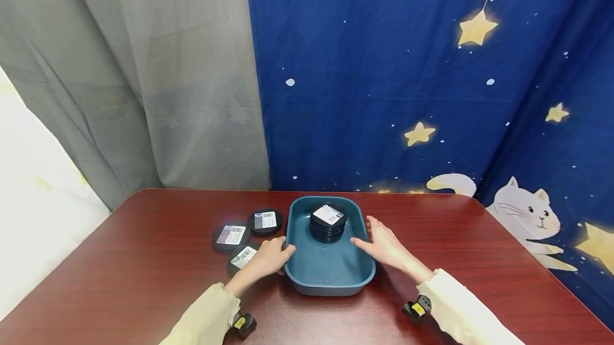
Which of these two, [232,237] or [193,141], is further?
[193,141]

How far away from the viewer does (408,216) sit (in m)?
0.604

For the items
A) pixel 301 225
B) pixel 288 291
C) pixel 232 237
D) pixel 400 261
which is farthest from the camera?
pixel 301 225

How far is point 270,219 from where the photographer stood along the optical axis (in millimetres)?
536

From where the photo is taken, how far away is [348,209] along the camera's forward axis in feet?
1.797

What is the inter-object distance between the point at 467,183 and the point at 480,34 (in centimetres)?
41.7

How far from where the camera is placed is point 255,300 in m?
0.394

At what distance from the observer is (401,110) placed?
52.4cm

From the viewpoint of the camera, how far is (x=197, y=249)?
484mm

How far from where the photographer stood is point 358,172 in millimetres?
629

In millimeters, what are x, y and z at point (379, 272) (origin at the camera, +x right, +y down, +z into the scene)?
(134, 224, 456)

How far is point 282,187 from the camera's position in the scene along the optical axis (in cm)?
65.5

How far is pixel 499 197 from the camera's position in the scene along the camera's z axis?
58.8 centimetres

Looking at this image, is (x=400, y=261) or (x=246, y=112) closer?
(x=400, y=261)

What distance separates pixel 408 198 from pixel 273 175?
404 millimetres

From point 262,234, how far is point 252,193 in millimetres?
176

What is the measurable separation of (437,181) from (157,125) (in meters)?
0.760

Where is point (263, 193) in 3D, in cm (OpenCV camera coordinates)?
(-14.1, 6.8, 64.5)

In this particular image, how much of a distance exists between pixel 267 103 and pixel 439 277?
0.465 meters

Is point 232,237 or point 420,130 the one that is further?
point 420,130

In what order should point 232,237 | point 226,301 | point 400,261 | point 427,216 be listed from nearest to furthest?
point 226,301 < point 400,261 < point 232,237 < point 427,216

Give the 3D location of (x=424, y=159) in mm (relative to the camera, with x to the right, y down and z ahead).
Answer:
(305, -38, 617)

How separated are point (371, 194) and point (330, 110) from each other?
12.53 inches
